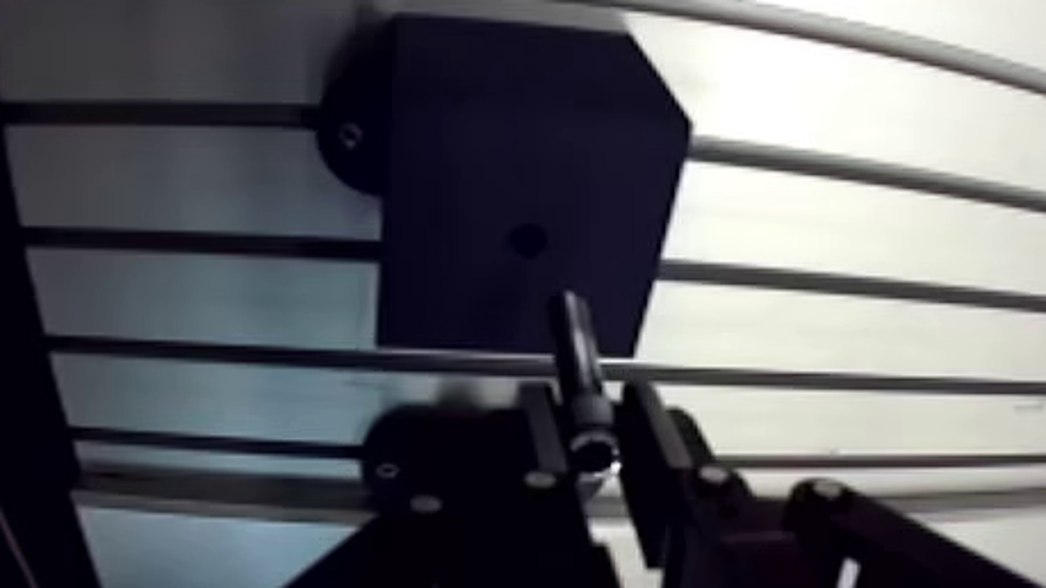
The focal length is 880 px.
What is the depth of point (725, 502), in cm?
12.8
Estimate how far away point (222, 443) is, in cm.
36.7
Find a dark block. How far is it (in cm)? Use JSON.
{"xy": [527, 181], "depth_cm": 21.2}
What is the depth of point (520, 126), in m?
0.203
